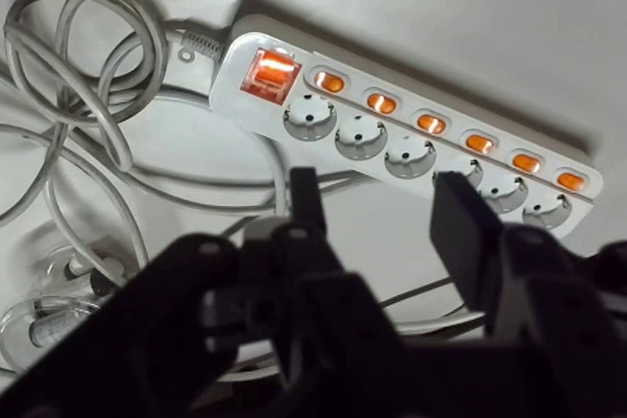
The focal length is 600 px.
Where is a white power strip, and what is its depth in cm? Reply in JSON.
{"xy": [298, 91], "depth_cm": 42.6}
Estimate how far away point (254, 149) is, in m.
0.49
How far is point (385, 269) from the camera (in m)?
0.57
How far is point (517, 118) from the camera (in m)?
0.48
